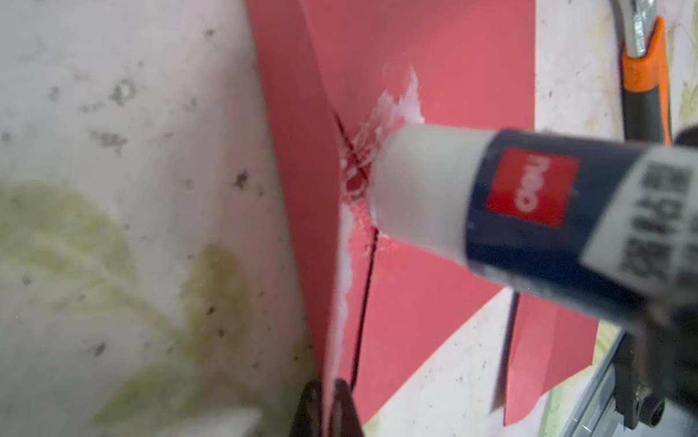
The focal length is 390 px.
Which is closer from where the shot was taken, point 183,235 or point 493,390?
point 183,235

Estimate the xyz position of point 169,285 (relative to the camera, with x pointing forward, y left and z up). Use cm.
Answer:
(7.1, 3.3, -1.1)

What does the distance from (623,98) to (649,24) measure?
0.116 feet

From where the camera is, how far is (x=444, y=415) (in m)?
0.146

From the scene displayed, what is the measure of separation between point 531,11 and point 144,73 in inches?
4.95

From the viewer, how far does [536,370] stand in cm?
18.8

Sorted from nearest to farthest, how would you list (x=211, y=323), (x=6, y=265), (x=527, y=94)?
(x=6, y=265) → (x=211, y=323) → (x=527, y=94)

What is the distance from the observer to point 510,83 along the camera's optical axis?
0.129 meters

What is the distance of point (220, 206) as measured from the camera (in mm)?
74

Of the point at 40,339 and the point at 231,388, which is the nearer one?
the point at 40,339

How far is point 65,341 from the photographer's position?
6.2cm

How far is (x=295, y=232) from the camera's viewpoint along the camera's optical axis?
0.279ft

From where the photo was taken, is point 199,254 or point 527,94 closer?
point 199,254

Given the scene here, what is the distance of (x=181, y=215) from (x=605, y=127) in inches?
8.10

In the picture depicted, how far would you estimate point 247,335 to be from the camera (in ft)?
0.278

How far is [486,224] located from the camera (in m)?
0.063

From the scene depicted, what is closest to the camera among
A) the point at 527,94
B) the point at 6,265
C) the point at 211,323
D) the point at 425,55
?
the point at 6,265

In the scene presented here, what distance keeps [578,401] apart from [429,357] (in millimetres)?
163

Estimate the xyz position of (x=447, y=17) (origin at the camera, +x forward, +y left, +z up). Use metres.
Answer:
(0.103, -0.026, 0.051)

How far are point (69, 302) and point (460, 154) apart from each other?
68 millimetres

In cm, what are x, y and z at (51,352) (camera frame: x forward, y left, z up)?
(6.1, 4.8, -2.0)

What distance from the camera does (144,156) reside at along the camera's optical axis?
2.50 inches

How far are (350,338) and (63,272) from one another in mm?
67
